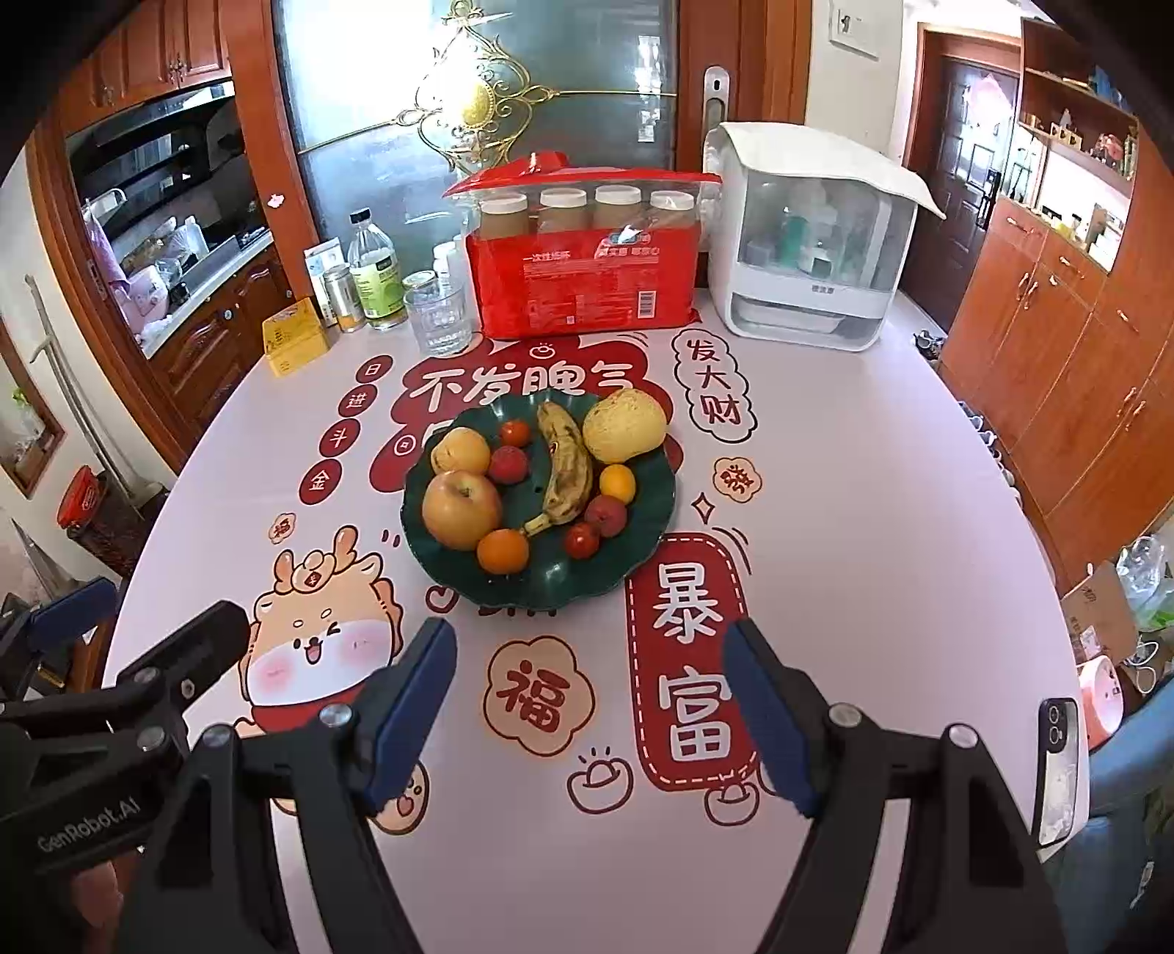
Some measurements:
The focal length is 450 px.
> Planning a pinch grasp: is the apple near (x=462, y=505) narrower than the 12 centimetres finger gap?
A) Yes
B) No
A) Yes
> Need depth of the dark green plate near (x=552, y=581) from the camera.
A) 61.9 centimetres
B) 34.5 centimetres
B) 34.5 centimetres
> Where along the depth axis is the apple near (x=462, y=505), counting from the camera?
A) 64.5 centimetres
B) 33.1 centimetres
B) 33.1 centimetres
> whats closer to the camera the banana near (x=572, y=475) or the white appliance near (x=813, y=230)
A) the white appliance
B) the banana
B) the banana
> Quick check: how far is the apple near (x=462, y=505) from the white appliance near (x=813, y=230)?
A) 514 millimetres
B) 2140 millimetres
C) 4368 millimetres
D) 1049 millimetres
A) 514 millimetres
